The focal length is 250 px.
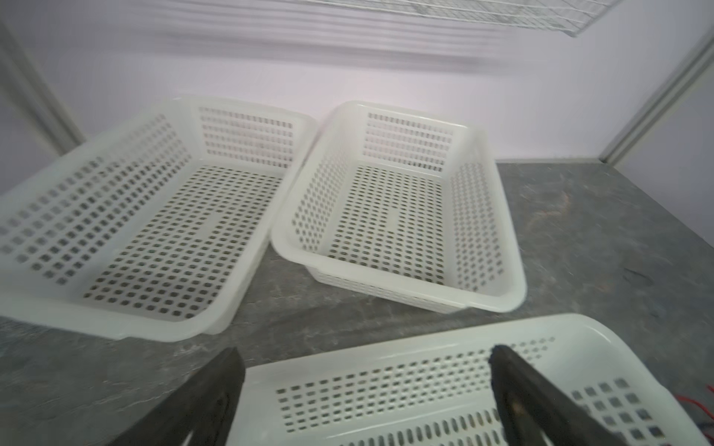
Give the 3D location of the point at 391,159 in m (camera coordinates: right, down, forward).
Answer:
(0.061, -0.115, 0.512)

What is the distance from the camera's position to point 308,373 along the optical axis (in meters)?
0.181

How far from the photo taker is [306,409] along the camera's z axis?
8.16 inches

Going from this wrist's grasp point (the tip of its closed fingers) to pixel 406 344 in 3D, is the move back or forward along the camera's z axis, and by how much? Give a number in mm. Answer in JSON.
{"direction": "forward", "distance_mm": 104}

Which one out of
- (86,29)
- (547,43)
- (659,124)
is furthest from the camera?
(659,124)

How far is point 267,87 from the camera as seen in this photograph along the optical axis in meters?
0.437

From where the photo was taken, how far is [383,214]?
0.428m

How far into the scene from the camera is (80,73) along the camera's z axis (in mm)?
382

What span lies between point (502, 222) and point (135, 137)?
516mm

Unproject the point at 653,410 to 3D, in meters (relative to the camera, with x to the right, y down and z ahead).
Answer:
(0.227, 0.139, 0.194)

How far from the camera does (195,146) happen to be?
0.455m

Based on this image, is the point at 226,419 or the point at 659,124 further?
the point at 659,124

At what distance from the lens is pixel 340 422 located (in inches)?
9.16

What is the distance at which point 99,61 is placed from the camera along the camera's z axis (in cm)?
37.6

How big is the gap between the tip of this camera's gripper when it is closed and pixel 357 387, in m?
0.138

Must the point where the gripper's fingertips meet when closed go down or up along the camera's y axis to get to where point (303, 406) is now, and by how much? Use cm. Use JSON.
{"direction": "down", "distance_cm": 9.1}

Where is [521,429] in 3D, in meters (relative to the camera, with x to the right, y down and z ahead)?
(0.044, 0.054, 0.069)

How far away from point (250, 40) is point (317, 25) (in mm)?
107

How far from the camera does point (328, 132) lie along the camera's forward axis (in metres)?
0.398

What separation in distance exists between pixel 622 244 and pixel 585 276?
13.8 cm

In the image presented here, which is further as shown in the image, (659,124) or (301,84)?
(659,124)

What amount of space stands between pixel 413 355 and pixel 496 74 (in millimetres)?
518

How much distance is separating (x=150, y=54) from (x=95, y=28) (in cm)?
6.2

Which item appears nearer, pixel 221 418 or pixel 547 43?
pixel 221 418

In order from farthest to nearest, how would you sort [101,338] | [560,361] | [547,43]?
[547,43] → [101,338] → [560,361]

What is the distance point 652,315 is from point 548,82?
42.7 centimetres

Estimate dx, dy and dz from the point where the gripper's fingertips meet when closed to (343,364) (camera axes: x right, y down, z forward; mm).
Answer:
(-13, 50, 93)
